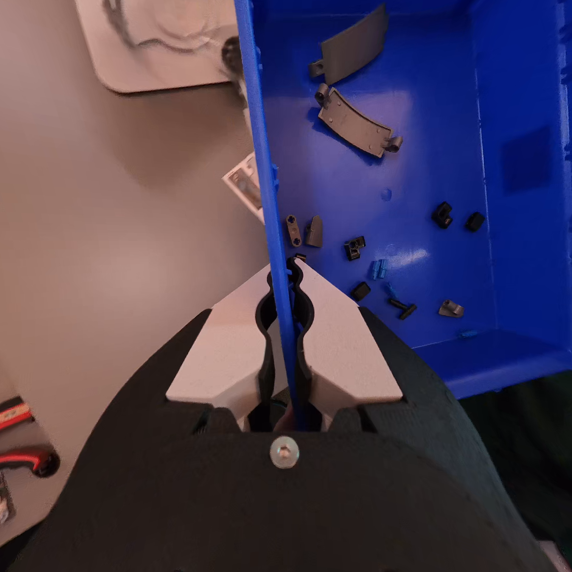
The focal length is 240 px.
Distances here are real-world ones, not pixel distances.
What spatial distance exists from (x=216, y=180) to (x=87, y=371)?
0.903 ft

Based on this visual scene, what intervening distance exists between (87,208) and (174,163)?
114 millimetres

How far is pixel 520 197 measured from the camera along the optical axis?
7.00 inches

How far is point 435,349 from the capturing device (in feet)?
0.64

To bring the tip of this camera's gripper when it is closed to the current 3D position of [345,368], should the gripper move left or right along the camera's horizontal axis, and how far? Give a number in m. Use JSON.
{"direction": "right", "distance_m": 0.017}

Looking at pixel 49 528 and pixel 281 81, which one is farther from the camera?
pixel 281 81

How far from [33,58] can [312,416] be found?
0.47 m

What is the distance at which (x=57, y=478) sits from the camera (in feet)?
1.09

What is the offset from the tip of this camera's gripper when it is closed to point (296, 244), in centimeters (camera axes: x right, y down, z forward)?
(0.8, -1.5, 2.5)

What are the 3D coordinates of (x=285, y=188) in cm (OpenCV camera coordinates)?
(-0.1, -7.2, 17.7)

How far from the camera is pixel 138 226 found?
292 mm

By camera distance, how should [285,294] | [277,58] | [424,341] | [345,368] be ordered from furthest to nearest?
[424,341]
[277,58]
[285,294]
[345,368]

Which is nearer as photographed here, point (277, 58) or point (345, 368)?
point (345, 368)

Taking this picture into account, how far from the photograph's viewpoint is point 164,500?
0.04 meters

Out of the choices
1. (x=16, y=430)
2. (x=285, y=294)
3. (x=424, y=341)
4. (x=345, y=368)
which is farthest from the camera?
(x=16, y=430)

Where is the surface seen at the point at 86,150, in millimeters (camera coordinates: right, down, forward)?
(-236, -160, 284)

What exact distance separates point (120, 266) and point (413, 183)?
31.8 centimetres

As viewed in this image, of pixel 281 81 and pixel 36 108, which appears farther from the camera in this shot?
pixel 36 108

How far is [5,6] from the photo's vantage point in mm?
274

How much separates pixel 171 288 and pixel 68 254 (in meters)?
0.12

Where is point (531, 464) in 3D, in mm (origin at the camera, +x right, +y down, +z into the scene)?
(417, 304, 407)

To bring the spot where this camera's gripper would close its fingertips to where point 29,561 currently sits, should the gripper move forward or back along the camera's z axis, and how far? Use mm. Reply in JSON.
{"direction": "back", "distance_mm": 112}

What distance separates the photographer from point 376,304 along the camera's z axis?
0.638 feet

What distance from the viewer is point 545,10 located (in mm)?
146

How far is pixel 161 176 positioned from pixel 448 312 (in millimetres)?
345

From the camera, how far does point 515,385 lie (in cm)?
40.9

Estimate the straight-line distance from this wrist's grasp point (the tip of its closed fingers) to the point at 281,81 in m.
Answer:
0.13
